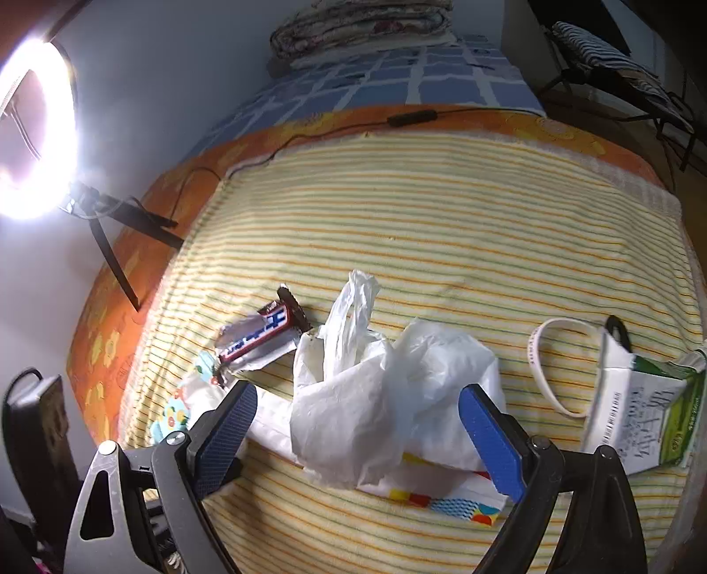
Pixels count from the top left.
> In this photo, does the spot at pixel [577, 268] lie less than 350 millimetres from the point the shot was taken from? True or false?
True.
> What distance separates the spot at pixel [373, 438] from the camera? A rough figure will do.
100 millimetres.
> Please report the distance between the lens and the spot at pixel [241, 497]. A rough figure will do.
150 millimetres.
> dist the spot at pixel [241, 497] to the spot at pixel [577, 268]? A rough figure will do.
300 millimetres.
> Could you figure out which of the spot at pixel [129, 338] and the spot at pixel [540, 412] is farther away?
The spot at pixel [129, 338].
